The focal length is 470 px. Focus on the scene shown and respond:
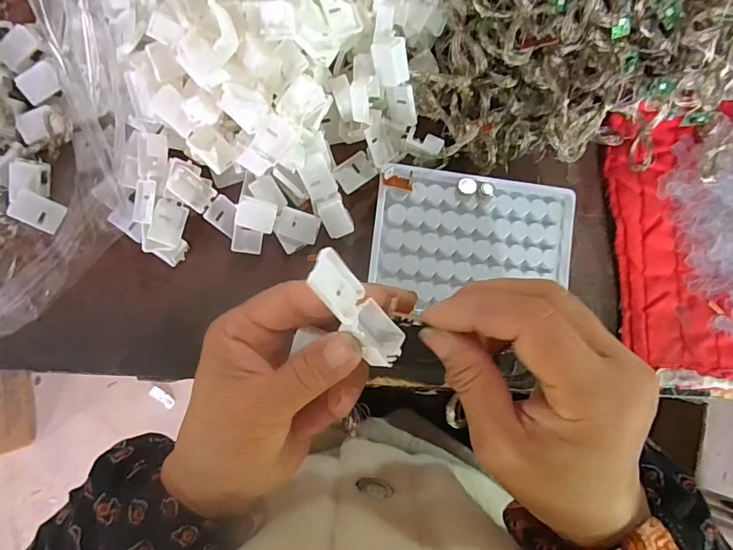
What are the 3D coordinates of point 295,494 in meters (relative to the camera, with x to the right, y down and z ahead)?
(-0.044, 0.135, 0.276)

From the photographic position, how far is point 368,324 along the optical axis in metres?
0.21

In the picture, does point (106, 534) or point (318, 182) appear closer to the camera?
point (106, 534)

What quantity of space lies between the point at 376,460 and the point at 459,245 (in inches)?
6.40

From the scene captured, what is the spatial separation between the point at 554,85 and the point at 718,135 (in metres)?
0.14

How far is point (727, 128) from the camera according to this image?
352 millimetres

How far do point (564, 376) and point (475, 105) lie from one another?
8.83 inches

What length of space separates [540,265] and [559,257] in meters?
0.01

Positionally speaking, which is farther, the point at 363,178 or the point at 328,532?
the point at 363,178

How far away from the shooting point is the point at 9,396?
2.849 feet

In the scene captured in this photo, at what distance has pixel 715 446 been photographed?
107.3 centimetres

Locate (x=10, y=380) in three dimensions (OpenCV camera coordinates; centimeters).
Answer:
(-70.3, 21.0, 89.3)

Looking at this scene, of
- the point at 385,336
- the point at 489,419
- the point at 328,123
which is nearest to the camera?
the point at 489,419

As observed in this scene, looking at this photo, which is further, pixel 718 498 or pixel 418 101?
pixel 718 498

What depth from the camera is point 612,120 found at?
1.147 feet

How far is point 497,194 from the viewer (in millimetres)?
315

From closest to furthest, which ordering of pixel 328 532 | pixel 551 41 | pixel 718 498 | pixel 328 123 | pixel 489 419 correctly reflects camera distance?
1. pixel 489 419
2. pixel 328 532
3. pixel 551 41
4. pixel 328 123
5. pixel 718 498

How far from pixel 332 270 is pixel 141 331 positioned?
19.1 cm

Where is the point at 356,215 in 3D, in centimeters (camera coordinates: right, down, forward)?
(-0.7, -4.1, 33.2)

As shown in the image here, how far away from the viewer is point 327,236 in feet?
1.05

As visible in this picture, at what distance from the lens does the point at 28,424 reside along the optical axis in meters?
0.90

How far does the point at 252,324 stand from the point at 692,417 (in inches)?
33.05

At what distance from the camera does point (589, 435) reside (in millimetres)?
168
